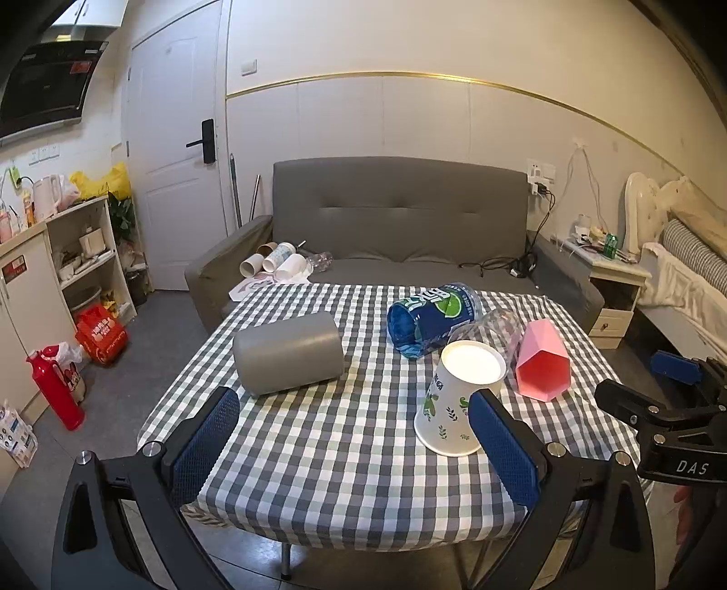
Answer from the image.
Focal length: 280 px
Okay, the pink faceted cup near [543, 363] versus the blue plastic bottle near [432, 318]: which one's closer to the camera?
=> pink faceted cup
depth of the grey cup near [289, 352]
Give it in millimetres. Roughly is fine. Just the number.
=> 251
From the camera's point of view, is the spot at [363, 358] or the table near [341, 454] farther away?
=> spot at [363, 358]
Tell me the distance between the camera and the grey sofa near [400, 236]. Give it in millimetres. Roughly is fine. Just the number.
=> 1148
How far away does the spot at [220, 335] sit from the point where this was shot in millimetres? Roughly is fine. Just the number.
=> 366
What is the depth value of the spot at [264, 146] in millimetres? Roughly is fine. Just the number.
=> 1158
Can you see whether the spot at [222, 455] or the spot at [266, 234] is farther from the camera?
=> spot at [266, 234]
